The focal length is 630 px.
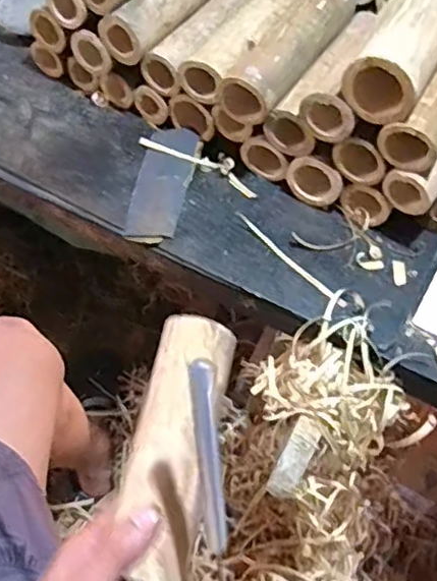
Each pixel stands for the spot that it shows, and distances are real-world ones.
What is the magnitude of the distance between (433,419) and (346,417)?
0.08 metres

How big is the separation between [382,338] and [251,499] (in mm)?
311

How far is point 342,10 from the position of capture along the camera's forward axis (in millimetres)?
611

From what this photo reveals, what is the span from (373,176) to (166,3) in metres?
0.26

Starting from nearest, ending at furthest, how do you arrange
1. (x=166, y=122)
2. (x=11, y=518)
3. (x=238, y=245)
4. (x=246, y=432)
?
1. (x=11, y=518)
2. (x=238, y=245)
3. (x=166, y=122)
4. (x=246, y=432)

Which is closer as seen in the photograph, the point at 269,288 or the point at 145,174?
the point at 269,288

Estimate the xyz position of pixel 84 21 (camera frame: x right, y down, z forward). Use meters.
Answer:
(-0.131, -0.262, 0.588)

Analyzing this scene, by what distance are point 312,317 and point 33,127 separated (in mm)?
351

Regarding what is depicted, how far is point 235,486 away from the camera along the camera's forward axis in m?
0.79

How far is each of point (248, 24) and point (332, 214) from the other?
0.20m

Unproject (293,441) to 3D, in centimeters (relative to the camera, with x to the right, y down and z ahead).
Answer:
(5.8, 11.6, 50.2)

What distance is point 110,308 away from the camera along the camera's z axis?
3.701 feet

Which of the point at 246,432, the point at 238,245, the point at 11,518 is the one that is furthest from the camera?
the point at 246,432

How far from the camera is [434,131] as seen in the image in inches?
19.36

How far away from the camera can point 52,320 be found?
1.29 meters

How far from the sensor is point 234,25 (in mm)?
601

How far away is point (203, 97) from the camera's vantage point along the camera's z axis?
1.929 ft

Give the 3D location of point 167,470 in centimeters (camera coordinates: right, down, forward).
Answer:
(-3.4, 11.6, 41.8)

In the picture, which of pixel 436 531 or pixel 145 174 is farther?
pixel 436 531

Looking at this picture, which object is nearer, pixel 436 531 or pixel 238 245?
pixel 238 245

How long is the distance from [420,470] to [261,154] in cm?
55.6

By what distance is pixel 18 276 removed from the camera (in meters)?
1.12

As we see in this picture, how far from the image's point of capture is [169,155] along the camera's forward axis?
62.0 centimetres
